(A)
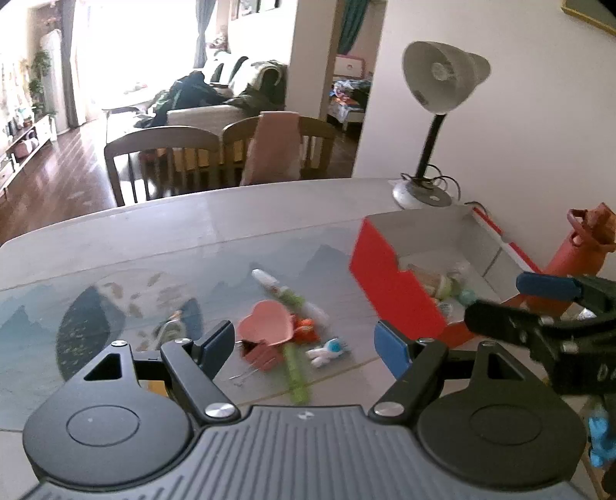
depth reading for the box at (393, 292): 36.5 cm.
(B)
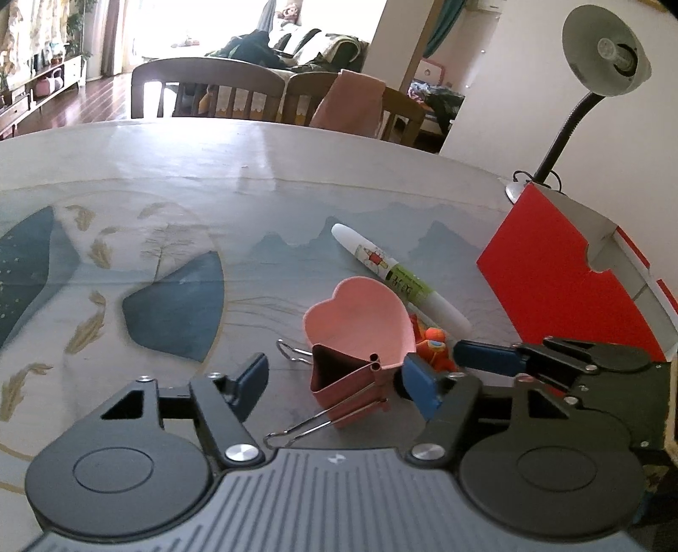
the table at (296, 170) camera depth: 33.6 cm.
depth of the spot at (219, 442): 6.2 cm.
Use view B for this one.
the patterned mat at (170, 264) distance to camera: 20.1 cm.
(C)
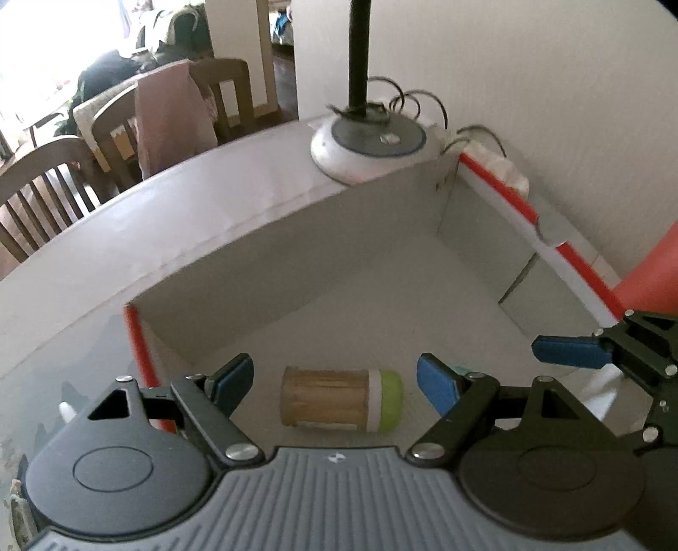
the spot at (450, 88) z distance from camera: 44.4 cm.
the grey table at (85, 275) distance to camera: 28.8 cm.
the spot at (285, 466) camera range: 5.6 cm.
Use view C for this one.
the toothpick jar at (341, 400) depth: 18.8 cm.
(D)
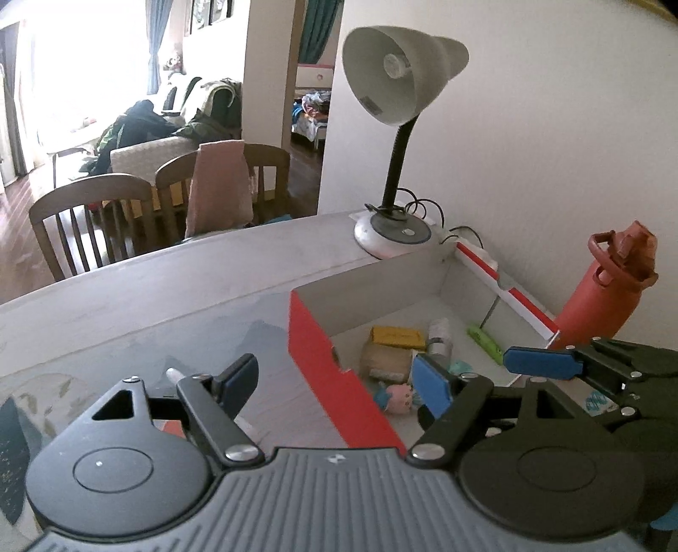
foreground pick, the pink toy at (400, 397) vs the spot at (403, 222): The pink toy at (400, 397).
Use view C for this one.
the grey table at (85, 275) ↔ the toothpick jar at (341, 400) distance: 32.5 cm.
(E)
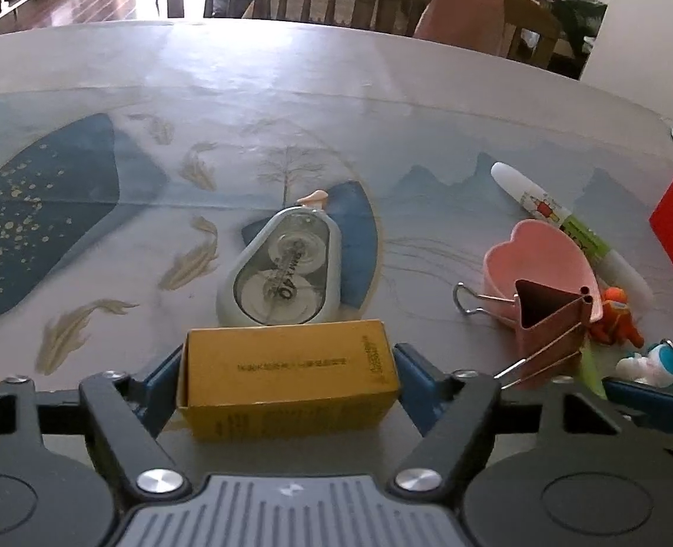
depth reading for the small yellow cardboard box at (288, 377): 12.9 cm.
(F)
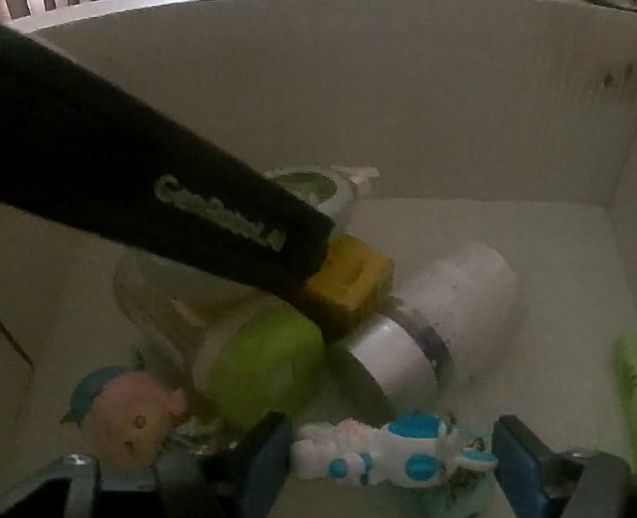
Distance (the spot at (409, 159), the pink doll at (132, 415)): 15.9 cm.
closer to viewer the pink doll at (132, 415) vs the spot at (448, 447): The spot at (448, 447).
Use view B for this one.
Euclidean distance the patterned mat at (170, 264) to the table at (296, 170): 18.9 cm.
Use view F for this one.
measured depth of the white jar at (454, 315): 18.0 cm.
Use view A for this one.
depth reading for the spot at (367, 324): 39.5 cm.
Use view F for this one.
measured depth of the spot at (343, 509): 17.6 cm.
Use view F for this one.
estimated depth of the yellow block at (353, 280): 19.9 cm.
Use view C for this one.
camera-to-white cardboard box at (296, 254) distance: 21.2 cm.
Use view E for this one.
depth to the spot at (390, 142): 29.2 cm.
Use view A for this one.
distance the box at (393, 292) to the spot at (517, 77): 67.1 cm.
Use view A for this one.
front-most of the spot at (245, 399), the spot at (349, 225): The spot at (245, 399).
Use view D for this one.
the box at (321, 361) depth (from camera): 29.9 cm.
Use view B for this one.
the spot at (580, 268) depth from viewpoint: 19.3 cm.
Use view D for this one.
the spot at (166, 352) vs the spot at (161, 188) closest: The spot at (166, 352).
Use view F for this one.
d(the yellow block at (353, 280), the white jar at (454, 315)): 3.8 cm.
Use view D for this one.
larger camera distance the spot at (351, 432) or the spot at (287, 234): The spot at (287, 234).
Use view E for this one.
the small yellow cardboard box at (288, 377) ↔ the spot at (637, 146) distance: 47.6 cm.
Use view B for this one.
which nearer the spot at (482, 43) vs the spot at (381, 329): The spot at (381, 329).
